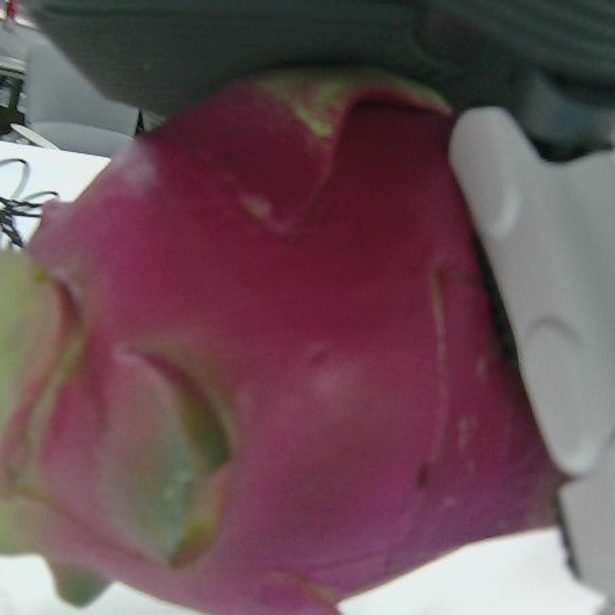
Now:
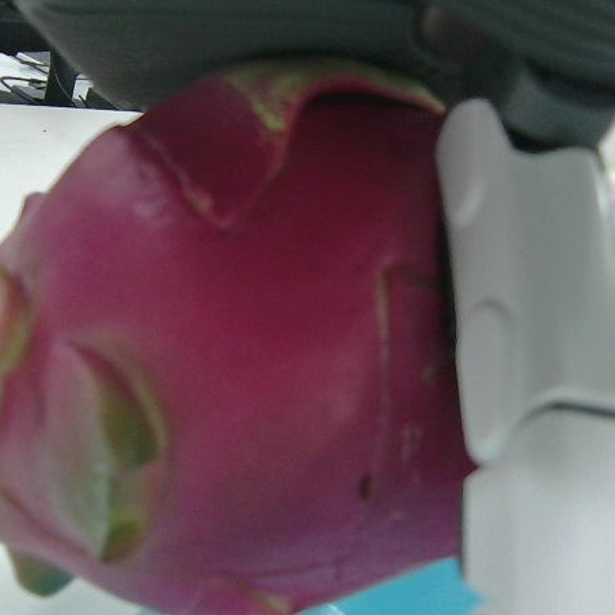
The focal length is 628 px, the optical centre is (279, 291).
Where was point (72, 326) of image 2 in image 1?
moved
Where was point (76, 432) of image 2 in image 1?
moved
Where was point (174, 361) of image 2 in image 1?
moved
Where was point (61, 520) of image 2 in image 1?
moved
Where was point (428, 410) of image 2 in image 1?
moved
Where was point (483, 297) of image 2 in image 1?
moved
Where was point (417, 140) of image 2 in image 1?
moved
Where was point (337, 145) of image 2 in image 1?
moved
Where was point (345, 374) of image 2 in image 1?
moved
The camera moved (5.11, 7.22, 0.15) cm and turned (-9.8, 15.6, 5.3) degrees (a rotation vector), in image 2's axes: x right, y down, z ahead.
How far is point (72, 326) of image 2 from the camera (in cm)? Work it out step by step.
In image 1: it moved, so can't triangulate
Depth by eye: about 8.2 cm
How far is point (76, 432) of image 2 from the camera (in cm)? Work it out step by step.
In image 1: it moved, so can't triangulate
Depth by eye: about 7.8 cm
